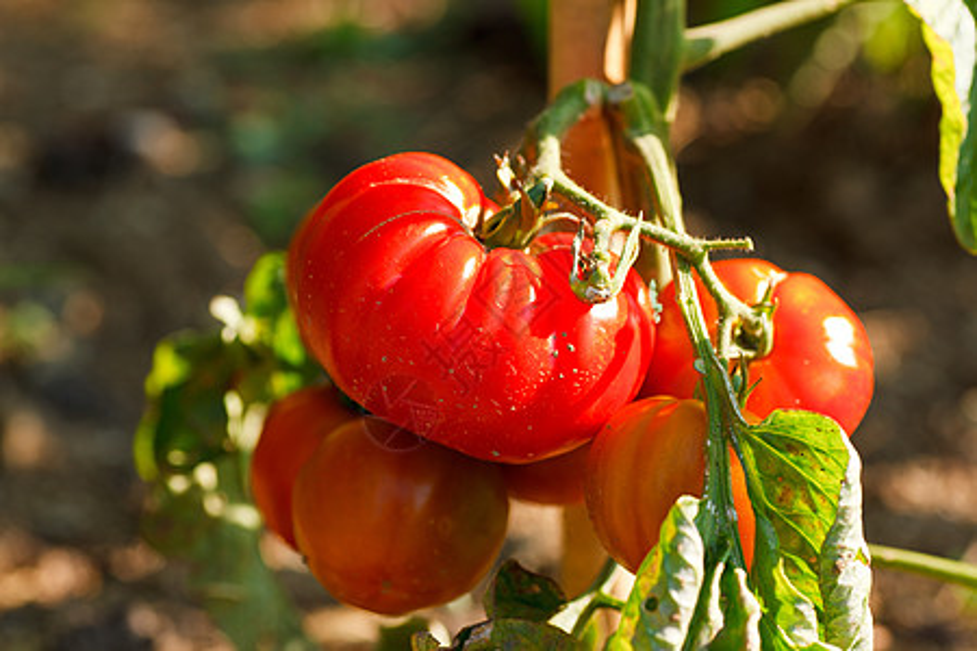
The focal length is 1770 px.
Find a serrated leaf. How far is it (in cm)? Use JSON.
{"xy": [793, 493], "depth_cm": 43.5}
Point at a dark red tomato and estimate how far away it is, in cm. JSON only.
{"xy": [459, 315], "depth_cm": 44.0}
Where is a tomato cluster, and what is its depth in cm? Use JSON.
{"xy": [504, 389], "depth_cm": 44.4}
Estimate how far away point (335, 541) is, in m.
0.52
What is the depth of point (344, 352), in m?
0.46
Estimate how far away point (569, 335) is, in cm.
44.3
